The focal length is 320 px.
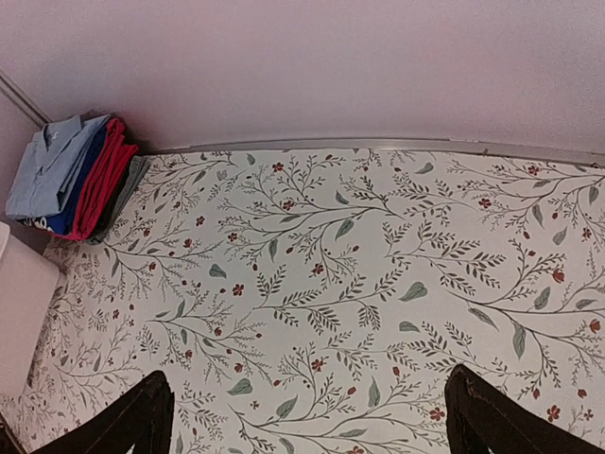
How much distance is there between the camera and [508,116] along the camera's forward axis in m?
0.35

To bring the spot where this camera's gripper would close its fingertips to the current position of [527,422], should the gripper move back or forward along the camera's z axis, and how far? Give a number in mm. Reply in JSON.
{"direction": "back", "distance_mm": 40}

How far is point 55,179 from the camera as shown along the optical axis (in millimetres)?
446

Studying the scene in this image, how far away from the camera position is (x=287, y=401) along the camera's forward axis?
1.036ft

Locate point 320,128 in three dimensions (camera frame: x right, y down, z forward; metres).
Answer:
(0.026, -0.148, 0.479)

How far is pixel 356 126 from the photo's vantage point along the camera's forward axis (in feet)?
1.50

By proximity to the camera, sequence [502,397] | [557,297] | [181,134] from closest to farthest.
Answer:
[502,397]
[557,297]
[181,134]

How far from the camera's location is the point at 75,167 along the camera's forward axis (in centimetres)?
46.4

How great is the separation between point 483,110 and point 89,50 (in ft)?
2.02

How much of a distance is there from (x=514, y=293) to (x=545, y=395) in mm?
117

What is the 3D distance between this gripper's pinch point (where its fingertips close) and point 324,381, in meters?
0.25

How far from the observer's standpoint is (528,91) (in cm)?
30.5

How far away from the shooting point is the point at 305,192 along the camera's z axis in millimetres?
443

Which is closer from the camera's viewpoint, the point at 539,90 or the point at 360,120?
the point at 539,90

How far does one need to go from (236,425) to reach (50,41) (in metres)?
0.68

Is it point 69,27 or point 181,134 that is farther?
point 181,134

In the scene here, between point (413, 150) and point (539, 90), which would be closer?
point (539, 90)

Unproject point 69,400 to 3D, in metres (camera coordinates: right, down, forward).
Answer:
(-0.407, 0.304, 0.398)

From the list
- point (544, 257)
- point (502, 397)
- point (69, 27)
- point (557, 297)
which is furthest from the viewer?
point (69, 27)

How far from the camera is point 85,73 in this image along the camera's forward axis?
1.504 ft

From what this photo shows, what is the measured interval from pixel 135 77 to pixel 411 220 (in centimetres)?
48.6

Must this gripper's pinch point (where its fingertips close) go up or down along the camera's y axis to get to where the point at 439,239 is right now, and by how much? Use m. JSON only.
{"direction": "up", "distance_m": 0.035}

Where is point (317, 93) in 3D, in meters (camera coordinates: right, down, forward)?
(0.018, -0.181, 0.417)

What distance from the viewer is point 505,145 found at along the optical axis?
378 millimetres

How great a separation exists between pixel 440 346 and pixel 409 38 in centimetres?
33.3

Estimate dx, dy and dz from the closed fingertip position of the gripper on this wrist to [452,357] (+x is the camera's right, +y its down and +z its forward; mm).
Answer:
(149, 82, 191)

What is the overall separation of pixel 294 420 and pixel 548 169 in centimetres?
43.9
